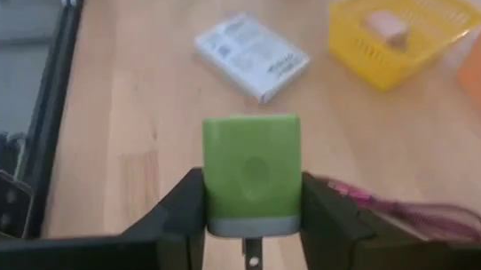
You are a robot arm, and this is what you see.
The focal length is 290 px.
- the packet distance from viewpoint (millimeters): 326
- the packet at (250,55)–the green block at (251,174) distance (millimeters): 269
- the green block grasp width (millimeters): 29
- the green block depth value (millimeters): 80
